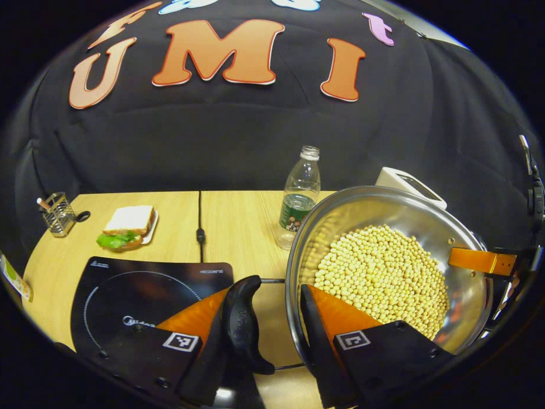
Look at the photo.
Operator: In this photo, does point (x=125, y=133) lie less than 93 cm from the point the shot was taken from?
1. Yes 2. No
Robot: 1. Yes
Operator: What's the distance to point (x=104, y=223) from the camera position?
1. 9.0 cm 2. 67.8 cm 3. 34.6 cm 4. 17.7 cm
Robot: 3. 34.6 cm
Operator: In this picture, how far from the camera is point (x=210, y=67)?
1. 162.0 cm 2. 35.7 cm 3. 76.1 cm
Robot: 2. 35.7 cm
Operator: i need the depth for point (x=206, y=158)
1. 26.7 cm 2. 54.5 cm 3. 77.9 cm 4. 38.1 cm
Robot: 2. 54.5 cm
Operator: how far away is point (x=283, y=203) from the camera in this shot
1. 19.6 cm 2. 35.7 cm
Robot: 2. 35.7 cm
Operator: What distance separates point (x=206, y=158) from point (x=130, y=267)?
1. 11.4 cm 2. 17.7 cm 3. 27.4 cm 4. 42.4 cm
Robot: 4. 42.4 cm
